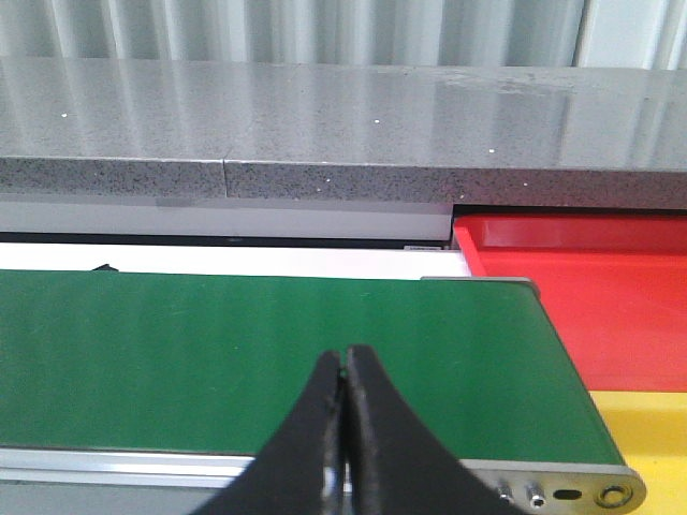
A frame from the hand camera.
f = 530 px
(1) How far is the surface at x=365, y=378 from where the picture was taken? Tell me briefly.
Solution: The surface at x=365, y=378 lies at roughly 96 millimeters from the camera.
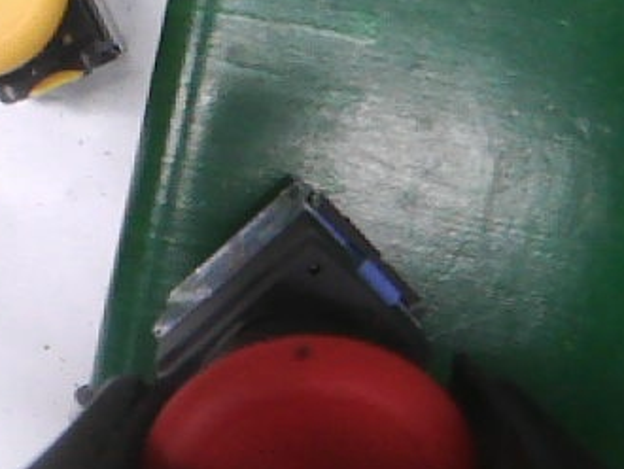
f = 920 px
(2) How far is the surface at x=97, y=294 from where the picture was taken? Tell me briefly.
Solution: The surface at x=97, y=294 lies at roughly 248 millimeters from the camera.
